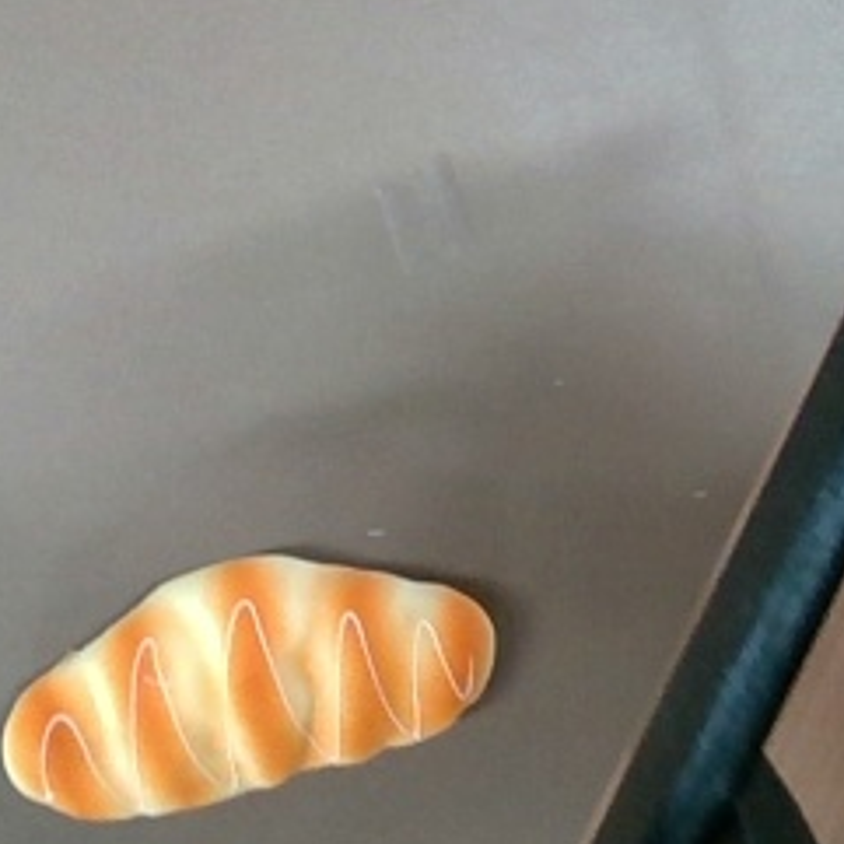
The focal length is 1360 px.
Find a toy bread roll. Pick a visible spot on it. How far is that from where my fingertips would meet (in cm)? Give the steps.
Where the fingertips would meet: pixel (277, 700), depth ≈ 16.3 cm
Toy bread roll: pixel (246, 688), depth ≈ 36.5 cm
Forward = object depth - fingertip depth = 36.5 - 16.3 = 20.2 cm
Right of the fingertips ≈ -2.3 cm
Down from the fingertips ≈ 6.1 cm
Distance = sqrt(forward^2 + right^2 + down^2) = sqrt(20.2^2 + (-2.3)^2 + 6.1^2) = 21.2 cm
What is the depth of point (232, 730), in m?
0.36
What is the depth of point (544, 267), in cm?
39.9
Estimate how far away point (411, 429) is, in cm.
39.5
